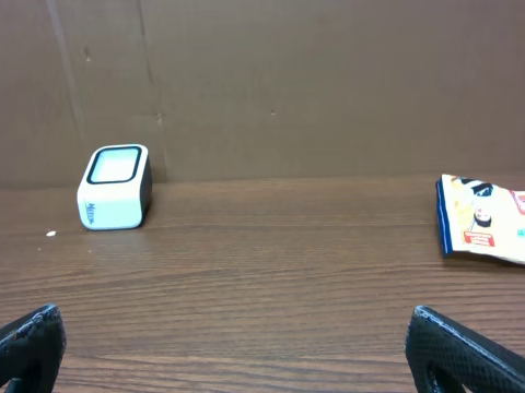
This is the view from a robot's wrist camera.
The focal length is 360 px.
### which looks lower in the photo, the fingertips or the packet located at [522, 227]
The fingertips.

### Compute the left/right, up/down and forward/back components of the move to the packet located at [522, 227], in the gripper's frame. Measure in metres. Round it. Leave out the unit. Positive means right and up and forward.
(+0.31, -0.12, +0.26)

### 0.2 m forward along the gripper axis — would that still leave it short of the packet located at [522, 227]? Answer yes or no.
Yes.

